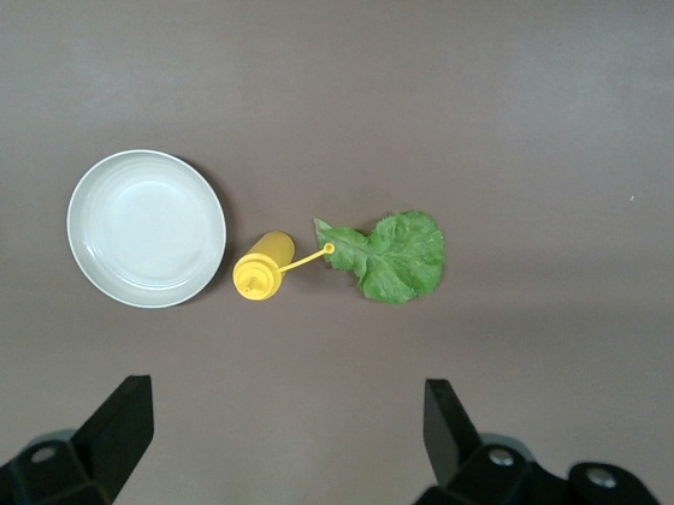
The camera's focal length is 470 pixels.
* **range to the lettuce at pixel (392, 255) from gripper tips (mm):** 418
